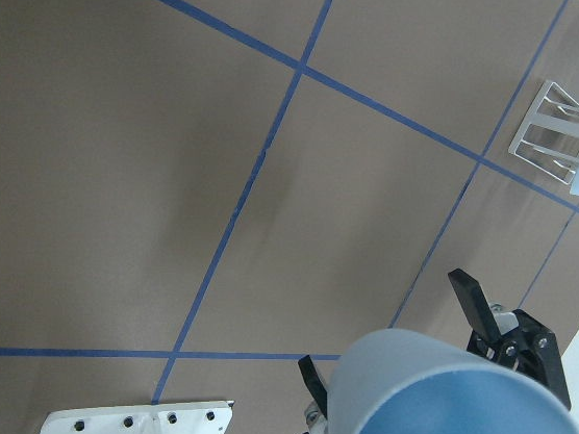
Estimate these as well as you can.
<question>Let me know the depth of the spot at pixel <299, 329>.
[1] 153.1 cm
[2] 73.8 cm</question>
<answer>2</answer>
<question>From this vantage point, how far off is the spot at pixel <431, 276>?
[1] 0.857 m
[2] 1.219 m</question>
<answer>1</answer>
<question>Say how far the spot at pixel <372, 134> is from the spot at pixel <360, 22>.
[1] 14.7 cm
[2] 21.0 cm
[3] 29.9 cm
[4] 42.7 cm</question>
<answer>1</answer>
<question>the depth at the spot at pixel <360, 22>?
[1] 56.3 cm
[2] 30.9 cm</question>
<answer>1</answer>
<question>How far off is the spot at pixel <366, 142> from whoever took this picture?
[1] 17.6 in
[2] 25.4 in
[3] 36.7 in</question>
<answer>2</answer>
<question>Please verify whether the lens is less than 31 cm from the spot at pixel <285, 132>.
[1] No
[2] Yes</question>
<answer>1</answer>
